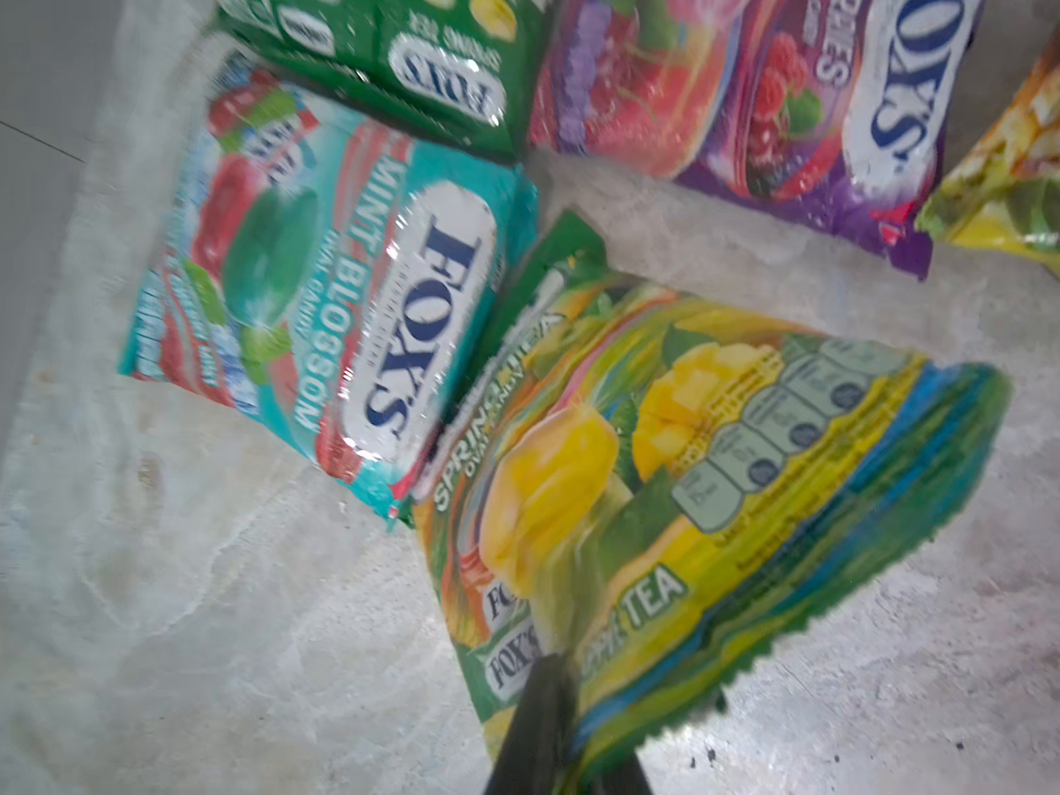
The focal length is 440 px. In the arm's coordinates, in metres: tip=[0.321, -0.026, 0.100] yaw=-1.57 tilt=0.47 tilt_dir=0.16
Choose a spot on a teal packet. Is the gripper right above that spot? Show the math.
Teal packet: pixel (330, 290)
Where the gripper would land: (575, 547)
Error right in the picture: about -0.086 m
Error up in the picture: about 0.096 m
Picture right, in the arm's axes = (cos(yaw), sin(yaw)) = (cos(-1.57), sin(-1.57)) = (0.001, -1.000)
Picture up, in the arm's axes = (-sin(yaw), cos(yaw)) = (1.000, 0.001)
Move = error right * picture right + error up * picture up = -0.086 * (0.001, -1.000) + 0.096 * (1.000, 0.001) = (0.096, 0.086) m
Goal = tip + move = (0.321, -0.026) + (0.096, 0.086) = (0.417, 0.060) m
Length of the move = sqrt(0.096^2 + 0.086^2) = 0.129 m
Lined up (within 0.02 m)? 0.129 >= 0.02, so no
